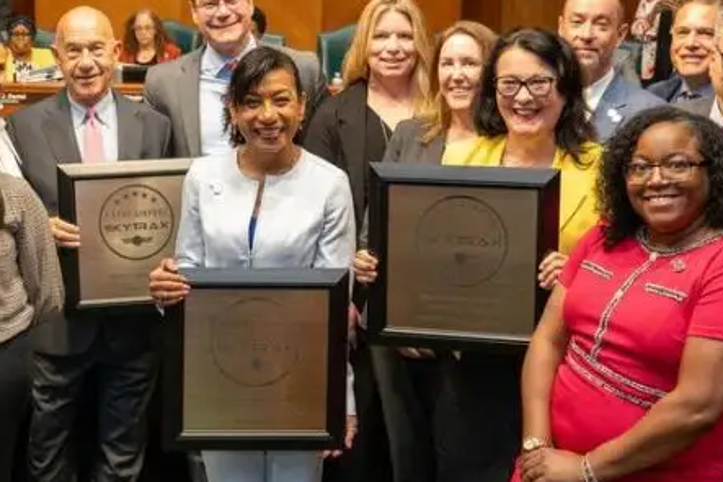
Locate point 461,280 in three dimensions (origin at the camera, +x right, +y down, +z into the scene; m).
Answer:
(0.23, 0.09, 3.03)

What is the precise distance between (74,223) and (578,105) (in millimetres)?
1339

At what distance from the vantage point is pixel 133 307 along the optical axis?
138 inches

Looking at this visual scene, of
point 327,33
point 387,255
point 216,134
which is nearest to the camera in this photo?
point 387,255

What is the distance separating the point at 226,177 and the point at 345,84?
926 millimetres

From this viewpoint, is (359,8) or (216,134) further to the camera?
(359,8)

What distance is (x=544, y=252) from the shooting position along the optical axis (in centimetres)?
301

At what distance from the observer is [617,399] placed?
258 centimetres

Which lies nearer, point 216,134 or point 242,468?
point 242,468

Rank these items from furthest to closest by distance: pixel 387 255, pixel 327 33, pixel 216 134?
pixel 327 33, pixel 216 134, pixel 387 255

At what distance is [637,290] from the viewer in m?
2.54

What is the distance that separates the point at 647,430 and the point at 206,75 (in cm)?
192

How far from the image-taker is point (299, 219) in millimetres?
3062

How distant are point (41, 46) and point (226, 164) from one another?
21.9 ft

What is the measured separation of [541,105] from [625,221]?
0.58 m

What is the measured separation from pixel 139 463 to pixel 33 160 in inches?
38.8

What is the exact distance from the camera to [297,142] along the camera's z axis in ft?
12.6

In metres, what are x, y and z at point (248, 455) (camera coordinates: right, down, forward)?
(-0.28, 0.52, 3.14)

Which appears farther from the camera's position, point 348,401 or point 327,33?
point 327,33

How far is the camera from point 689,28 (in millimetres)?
4164

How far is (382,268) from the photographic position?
307 cm

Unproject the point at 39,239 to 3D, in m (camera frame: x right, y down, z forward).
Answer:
(-0.84, 0.00, 3.28)

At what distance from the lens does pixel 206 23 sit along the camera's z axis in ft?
12.5
